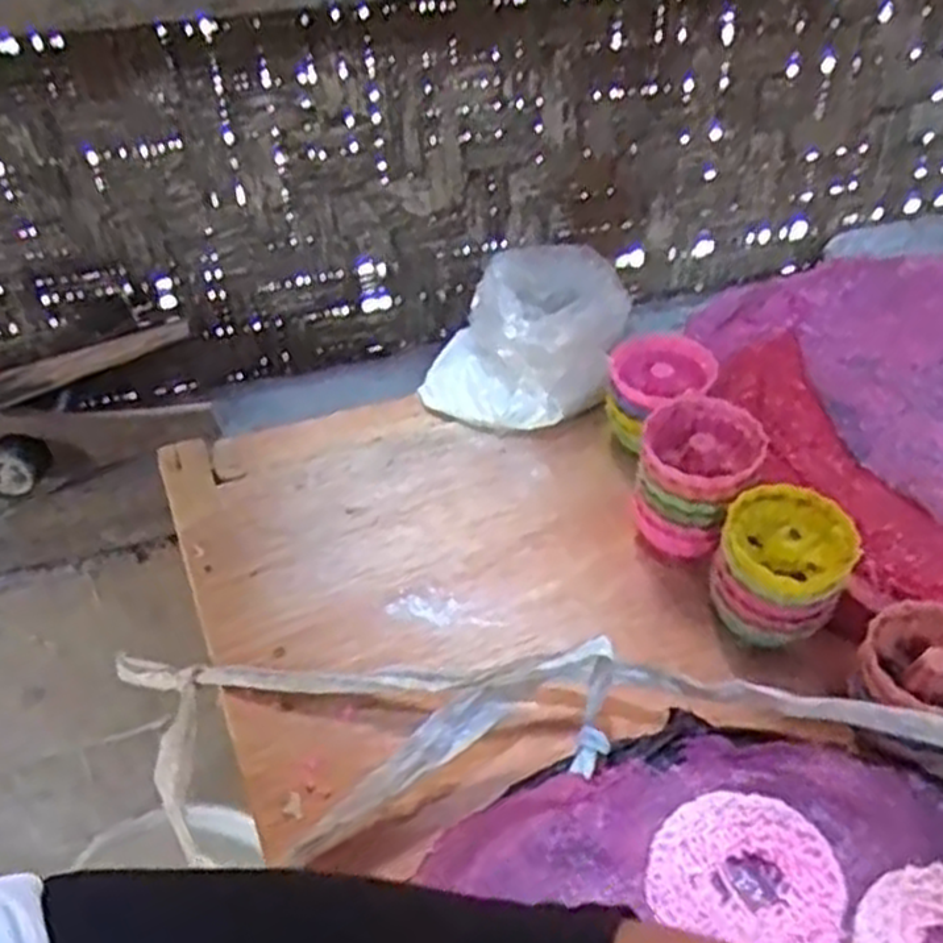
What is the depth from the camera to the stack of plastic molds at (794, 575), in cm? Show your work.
Opposite edges: (783, 483), (783, 646)
Real size across the line of sight ≈ 8.3 cm
Apparent size = 646 - 483 = 163 px
Focal length ≈ 1000 px
Depth = focal length * real size / apparent size = 1000 * 8.3 / 163 = 50.9 cm
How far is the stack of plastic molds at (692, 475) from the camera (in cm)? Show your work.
Opposite edges: (695, 393), (695, 559)
Real size across the line of sight ≈ 9.1 cm
Apparent size = 559 - 393 = 166 px
Depth = focal length * real size / apparent size = 1000 * 9.1 / 166 = 54.8 cm
